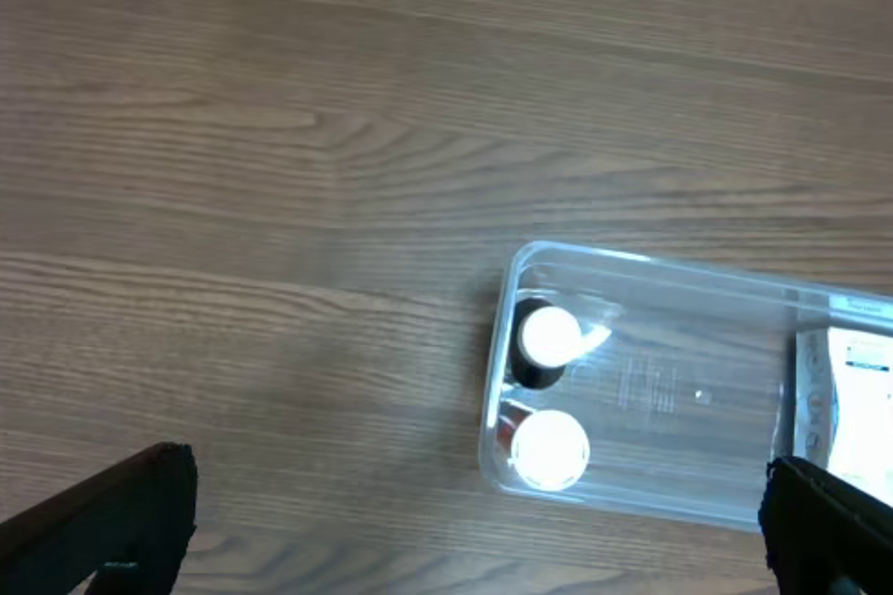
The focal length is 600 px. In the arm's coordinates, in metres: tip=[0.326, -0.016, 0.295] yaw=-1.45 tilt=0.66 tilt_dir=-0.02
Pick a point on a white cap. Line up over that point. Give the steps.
White cap: pixel (550, 440)
Going straight down, the gripper lands at: (421, 408)
Error right in the picture ~ 0.052 m
Error up in the picture ~ -0.008 m
Picture right, in the arm's axes = (cos(yaw), sin(yaw)) = (cos(-1.45), sin(-1.45)) = (0.121, -0.993)
Picture up, in the arm's axes = (-sin(yaw), cos(yaw)) = (0.993, 0.121)
Move = error right * picture right + error up * picture up = 0.052 * (0.121, -0.993) + (-0.008) * (0.993, 0.121) = (-0.002, -0.053) m
Target = tip + move = (0.326, -0.016) + (-0.002, -0.053) = (0.324, -0.069) m
Length of the move = sqrt((-0.002)**2 + (-0.053)**2) = 0.053 m
Lined up to begin with (within 0.02 m)? 0.053 >= 0.02, so no
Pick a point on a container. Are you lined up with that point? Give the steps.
Container: pixel (671, 387)
Going straight down, the gripper lands at: (421, 408)
Error right in the picture ~ 0.172 m
Error up in the picture ~ 0.015 m
Picture right, in the arm's axes = (cos(yaw), sin(yaw)) = (cos(-1.45), sin(-1.45)) = (0.121, -0.993)
Picture up, in the arm's axes = (-sin(yaw), cos(yaw)) = (0.993, 0.121)
Move = error right * picture right + error up * picture up = 0.172 * (0.121, -0.993) + 0.015 * (0.993, 0.121) = (0.036, -0.169) m
Target = tip + move = (0.326, -0.016) + (0.036, -0.169) = (0.362, -0.185) m
Length of the move = sqrt(0.036**2 + (-0.169)**2) = 0.173 m
Lined up (within 0.02 m)? 0.173 >= 0.02, so no
